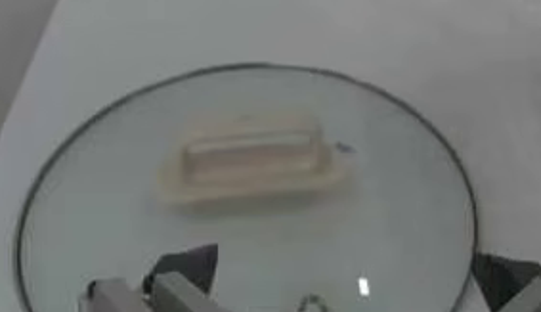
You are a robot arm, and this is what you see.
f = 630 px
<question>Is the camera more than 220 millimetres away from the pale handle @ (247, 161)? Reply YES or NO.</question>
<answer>YES</answer>
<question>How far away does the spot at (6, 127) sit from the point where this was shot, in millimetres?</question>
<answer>The depth is 463 millimetres.</answer>
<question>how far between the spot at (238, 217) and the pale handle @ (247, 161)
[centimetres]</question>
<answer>That's roughly 3.7 centimetres.</answer>
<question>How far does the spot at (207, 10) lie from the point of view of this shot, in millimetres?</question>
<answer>560 millimetres or so.</answer>
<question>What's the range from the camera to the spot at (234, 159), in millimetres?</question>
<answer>About 365 millimetres.</answer>
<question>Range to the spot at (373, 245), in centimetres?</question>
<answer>Roughly 36.3 centimetres from the viewpoint.</answer>
